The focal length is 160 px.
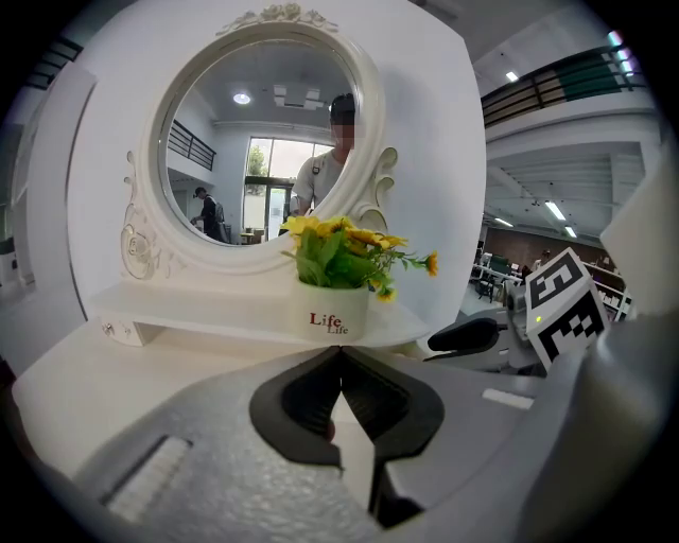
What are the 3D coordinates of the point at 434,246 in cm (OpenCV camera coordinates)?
(24.9, -6.2, 37.9)

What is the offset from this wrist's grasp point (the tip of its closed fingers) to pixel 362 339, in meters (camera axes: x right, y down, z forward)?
(0.026, 0.047, 0.109)

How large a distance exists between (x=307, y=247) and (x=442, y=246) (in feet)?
1.218

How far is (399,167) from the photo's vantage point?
30.5cm

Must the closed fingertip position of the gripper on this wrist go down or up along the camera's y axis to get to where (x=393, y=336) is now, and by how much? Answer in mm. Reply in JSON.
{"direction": "down", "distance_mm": 51}

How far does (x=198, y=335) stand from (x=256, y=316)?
0.176 meters

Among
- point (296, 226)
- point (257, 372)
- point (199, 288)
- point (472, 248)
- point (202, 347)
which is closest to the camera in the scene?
point (257, 372)

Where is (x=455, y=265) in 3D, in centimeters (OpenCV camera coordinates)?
(34.7, -1.4, 41.4)

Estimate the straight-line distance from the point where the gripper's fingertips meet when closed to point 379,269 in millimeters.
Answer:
129

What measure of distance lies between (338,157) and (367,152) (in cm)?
5.9

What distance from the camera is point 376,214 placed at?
0.977ft

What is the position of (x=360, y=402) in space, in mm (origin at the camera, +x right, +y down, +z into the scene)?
(13, 82, 82)

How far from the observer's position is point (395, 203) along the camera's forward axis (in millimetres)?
326

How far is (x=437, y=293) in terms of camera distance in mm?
424

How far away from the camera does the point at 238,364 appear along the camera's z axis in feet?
0.762

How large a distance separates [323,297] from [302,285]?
0.030 meters

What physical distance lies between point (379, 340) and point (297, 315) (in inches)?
4.89

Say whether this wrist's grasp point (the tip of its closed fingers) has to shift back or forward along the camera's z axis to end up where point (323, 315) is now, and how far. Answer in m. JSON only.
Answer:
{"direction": "forward", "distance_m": 0.083}

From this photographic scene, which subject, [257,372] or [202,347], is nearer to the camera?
[257,372]

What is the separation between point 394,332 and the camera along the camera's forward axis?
242 mm

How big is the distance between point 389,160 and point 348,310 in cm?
29.2

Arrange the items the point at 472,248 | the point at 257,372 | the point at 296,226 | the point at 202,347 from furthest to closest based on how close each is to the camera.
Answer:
the point at 472,248 → the point at 202,347 → the point at 296,226 → the point at 257,372

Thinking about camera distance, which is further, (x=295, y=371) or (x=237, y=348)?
(x=237, y=348)

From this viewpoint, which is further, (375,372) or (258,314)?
(258,314)

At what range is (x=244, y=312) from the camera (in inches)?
9.82

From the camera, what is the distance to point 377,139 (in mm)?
250

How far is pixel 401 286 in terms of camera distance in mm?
394
